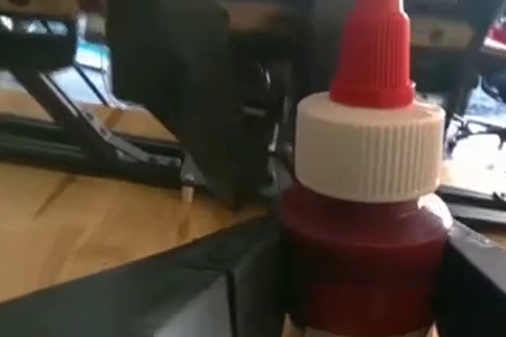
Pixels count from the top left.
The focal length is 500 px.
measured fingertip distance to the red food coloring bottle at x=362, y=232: 1.1in.
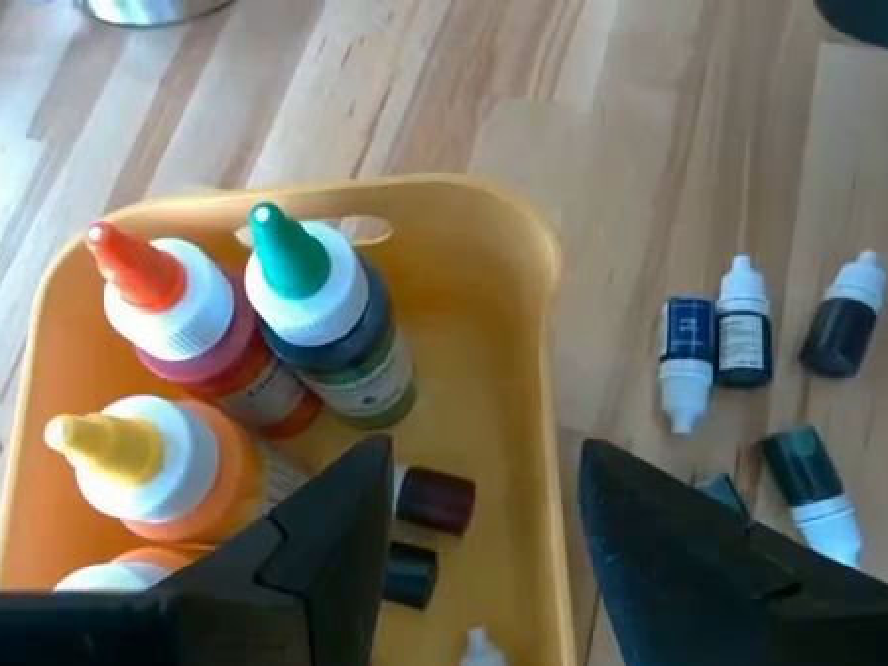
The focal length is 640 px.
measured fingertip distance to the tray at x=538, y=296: 3.4in.
